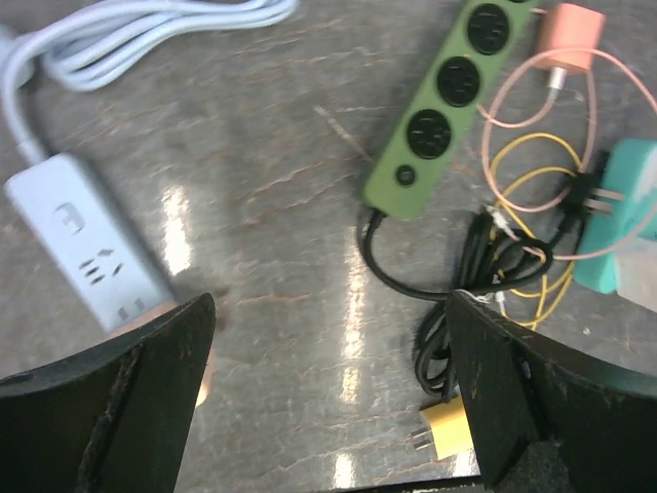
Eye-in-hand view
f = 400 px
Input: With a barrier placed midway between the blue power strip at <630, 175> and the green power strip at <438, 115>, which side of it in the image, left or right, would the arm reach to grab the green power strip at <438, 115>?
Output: Left.
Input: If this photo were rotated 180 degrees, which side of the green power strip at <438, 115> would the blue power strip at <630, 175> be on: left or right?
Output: Left.
